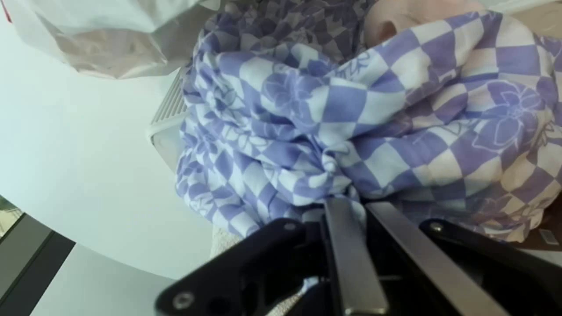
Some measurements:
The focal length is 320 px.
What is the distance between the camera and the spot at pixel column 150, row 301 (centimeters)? Close to 106.9 cm.
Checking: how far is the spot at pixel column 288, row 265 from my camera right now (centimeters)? It's roughly 11.5 cm from the lens.
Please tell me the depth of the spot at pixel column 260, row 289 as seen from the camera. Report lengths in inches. 3.9 in or so.
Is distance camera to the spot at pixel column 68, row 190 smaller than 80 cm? Yes
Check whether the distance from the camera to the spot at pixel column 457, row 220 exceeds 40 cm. No
